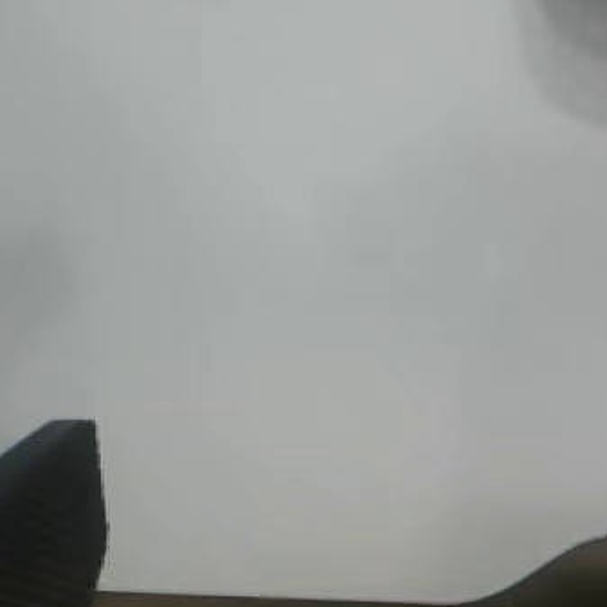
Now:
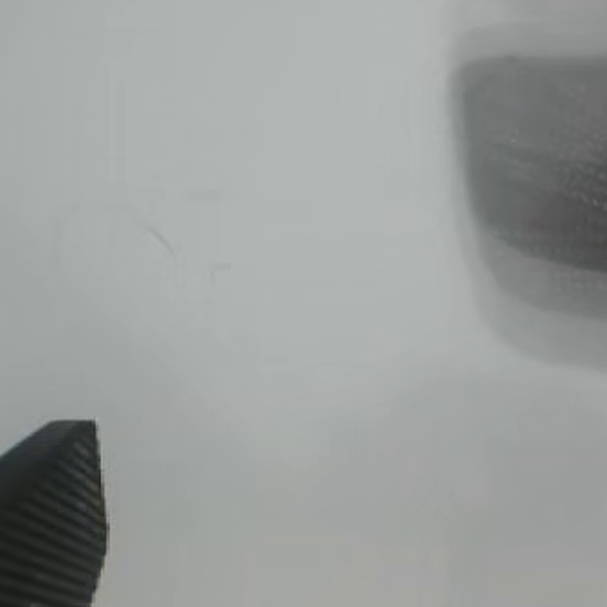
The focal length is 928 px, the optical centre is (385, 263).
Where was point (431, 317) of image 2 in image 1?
[466, 65]
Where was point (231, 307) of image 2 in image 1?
[222, 47]
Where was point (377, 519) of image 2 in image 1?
[395, 314]
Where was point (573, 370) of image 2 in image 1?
out of view
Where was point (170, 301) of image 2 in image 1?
[146, 38]
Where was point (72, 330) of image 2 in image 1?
[30, 74]
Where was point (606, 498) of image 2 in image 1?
out of view
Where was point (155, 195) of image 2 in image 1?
out of view
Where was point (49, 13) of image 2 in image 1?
out of view
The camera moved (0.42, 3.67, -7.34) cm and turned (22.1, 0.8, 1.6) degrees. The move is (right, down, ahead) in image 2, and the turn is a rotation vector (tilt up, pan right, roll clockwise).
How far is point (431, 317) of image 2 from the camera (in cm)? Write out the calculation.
In image 1: (466, 65)
Lens distortion: small
Corrected for the turn = (466, 65) rotated by (-22.1, -0.8, -1.6) degrees = (452, 426)
Shift in y = 426 - 317 = 109 px
Pixels from centre = 426 - 263 = 163 px
Depth = (focal length · move down - pixels from centre · move ahead) / shift = (928 · 3.67 - 163 · (-7.34)) / 109 = (3405.76 - (-1196.42)) / 109 = 4602.18 / 109 = 42.2 cm
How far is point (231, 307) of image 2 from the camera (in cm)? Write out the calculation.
In image 1: (222, 47)
Lens distortion: small
Corrected for the turn = (222, 47) rotated by (-22.1, -0.8, -1.6) degrees = (210, 415)
Shift in y = 415 - 307 = 108 px
Pixels from centre = 415 - 263 = 152 px
Depth = (focal length · move down - pixels from centre · move ahead) / shift = (928 · 3.67 - 152 · (-7.34)) / 108 = (3405.76 - (-1115.68)) / 108 = 4521.44 / 108 = 41.9 cm
